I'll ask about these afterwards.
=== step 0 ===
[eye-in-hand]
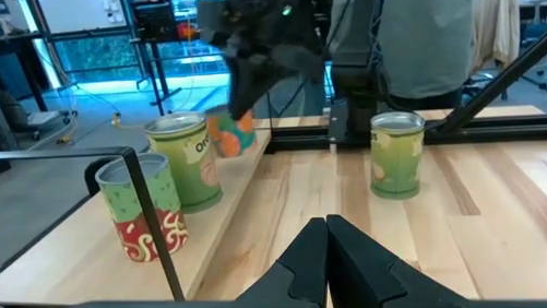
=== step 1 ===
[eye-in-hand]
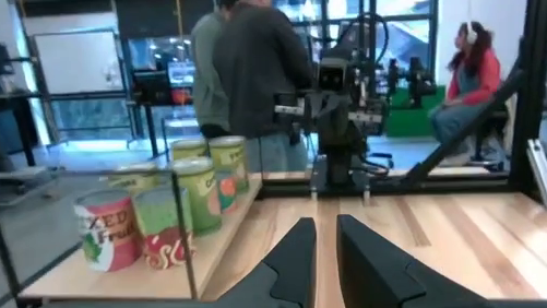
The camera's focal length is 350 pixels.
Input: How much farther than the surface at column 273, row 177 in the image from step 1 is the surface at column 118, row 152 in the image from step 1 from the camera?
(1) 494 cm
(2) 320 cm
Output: (2)
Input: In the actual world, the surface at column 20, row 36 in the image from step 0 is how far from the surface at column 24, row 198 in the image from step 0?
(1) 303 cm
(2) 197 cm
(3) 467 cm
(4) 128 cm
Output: (2)
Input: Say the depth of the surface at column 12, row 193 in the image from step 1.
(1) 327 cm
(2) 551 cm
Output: (1)
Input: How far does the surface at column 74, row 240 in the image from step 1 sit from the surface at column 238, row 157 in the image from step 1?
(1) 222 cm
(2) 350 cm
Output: (1)
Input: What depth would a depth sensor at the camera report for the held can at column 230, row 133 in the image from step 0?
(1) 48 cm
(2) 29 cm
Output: (1)
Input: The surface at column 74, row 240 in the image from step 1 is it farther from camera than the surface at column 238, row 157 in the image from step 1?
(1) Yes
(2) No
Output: (1)
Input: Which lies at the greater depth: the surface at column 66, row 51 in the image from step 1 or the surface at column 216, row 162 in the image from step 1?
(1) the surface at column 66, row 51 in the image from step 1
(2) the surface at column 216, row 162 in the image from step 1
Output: (1)
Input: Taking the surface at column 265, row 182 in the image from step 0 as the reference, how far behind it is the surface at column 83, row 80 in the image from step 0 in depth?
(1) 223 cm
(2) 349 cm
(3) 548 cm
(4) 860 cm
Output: (2)
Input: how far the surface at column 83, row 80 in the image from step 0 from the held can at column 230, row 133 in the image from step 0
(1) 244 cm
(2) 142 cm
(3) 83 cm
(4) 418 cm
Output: (4)
